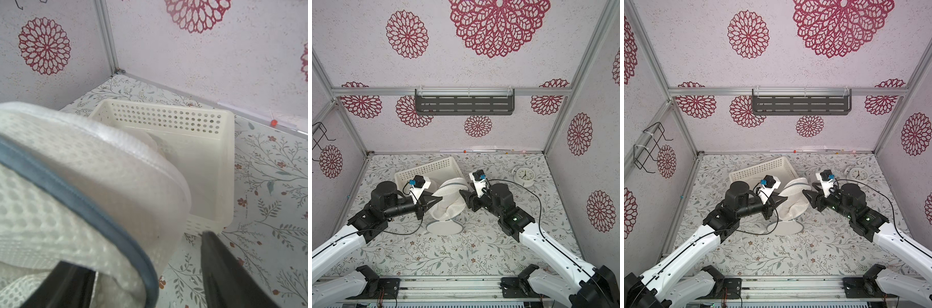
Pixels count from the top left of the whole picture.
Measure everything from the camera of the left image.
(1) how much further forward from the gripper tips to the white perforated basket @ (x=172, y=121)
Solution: Estimated 40 cm.
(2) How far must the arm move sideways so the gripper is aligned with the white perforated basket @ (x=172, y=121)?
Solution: From here, 6 cm right.
